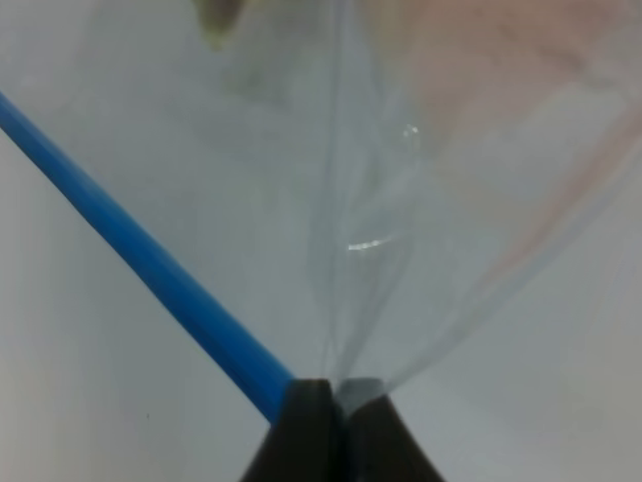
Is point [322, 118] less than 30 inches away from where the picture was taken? yep
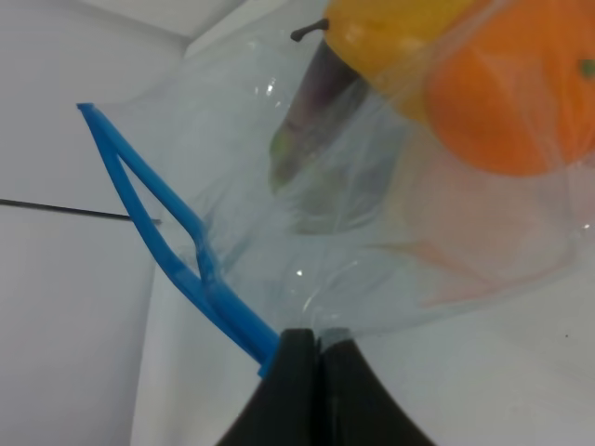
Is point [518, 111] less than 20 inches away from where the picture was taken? yep
